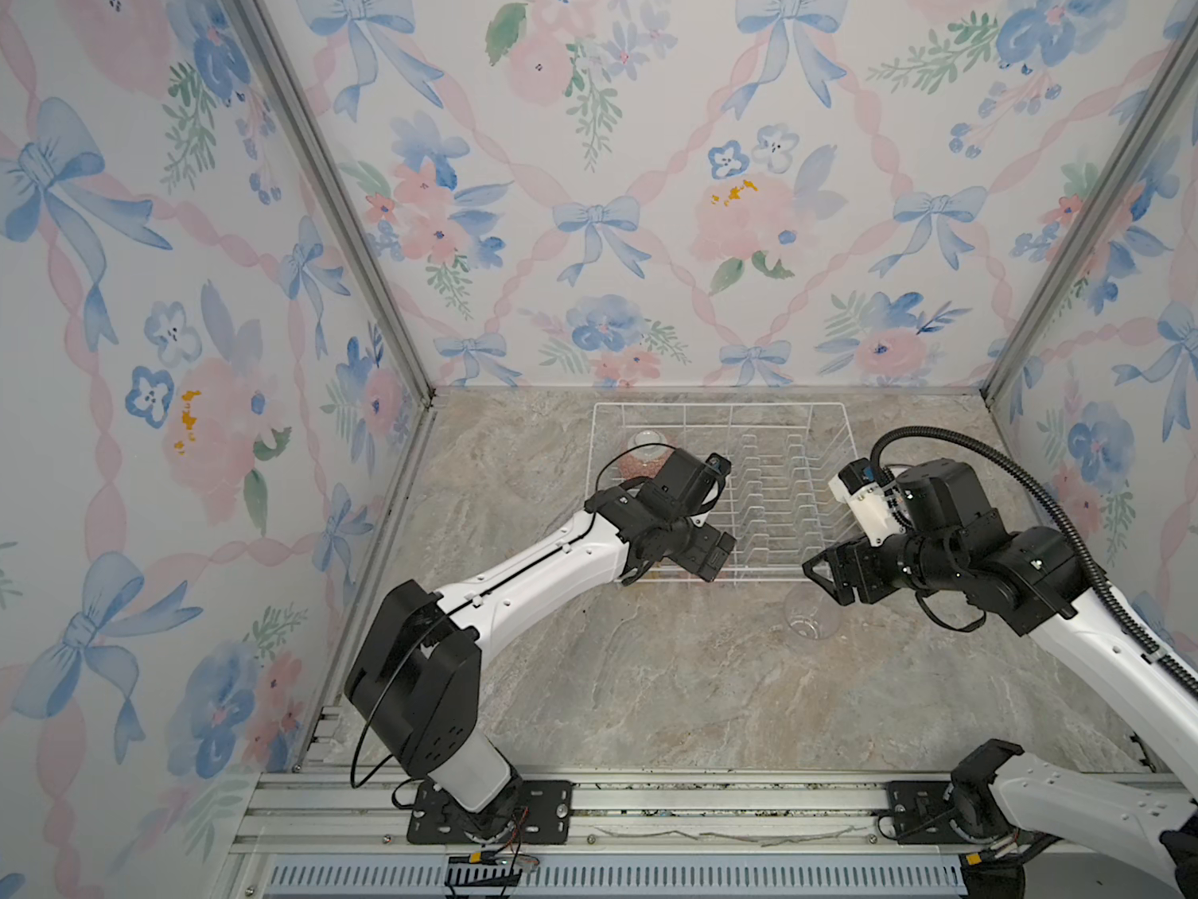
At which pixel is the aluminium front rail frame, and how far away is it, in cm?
(625, 841), 74.1 cm
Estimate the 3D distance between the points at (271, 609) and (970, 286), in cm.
122.4
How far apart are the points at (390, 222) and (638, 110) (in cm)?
44.8
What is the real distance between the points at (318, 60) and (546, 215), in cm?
34.8
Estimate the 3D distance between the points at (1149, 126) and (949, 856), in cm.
101.1
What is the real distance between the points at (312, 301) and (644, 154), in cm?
55.1
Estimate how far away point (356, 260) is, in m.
0.99
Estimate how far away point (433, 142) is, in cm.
88.6
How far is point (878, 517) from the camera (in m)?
0.64
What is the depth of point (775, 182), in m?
0.94
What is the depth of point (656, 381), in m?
1.25
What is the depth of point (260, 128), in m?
0.78
